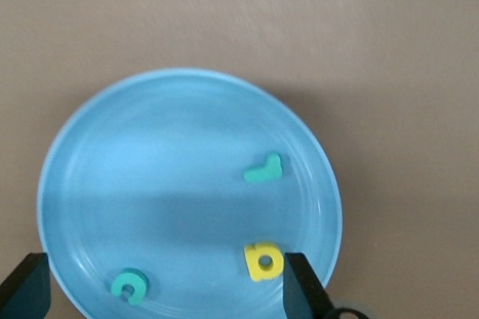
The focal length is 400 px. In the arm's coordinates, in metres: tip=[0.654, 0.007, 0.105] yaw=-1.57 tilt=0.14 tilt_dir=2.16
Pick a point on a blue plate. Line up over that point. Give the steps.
Blue plate: pixel (169, 137)
Going straight down, the gripper lands at: (195, 176)
Error right in the picture ≈ -0.017 m
Error up in the picture ≈ 0.026 m
Picture right, in the arm's axes = (cos(yaw), sin(yaw)) = (cos(-1.57), sin(-1.57)) = (0.001, -1.000)
Picture up, in the arm's axes = (-sin(yaw), cos(yaw)) = (1.000, 0.001)
Move = error right * picture right + error up * picture up = -0.017 * (0.001, -1.000) + 0.026 * (1.000, 0.001) = (0.026, 0.017) m
Target = tip + move = (0.654, 0.007) + (0.026, 0.017) = (0.680, 0.024) m
Distance to move = sqrt(0.026^2 + 0.017^2) = 0.031 m
Already lined up (within 0.02 m)? 0.031 >= 0.02, so no
